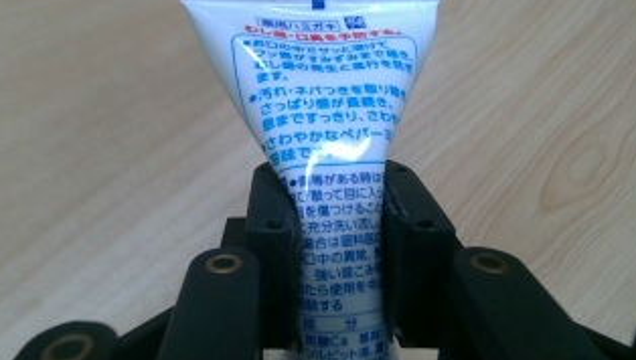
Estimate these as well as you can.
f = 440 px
* **distance from camera to the spot at x=628, y=122 (inches):** 9
* **distance from camera to the white toothpaste tube seen at x=321, y=87 (inches):** 4
* **distance from camera to the spot at x=49, y=43 (inches):** 7
* **distance from camera to the spot at x=596, y=81 (inches):** 9
* **distance from camera to the spot at x=357, y=237 (inches):** 4
* **distance from camera to the spot at x=201, y=92 (inches):** 8
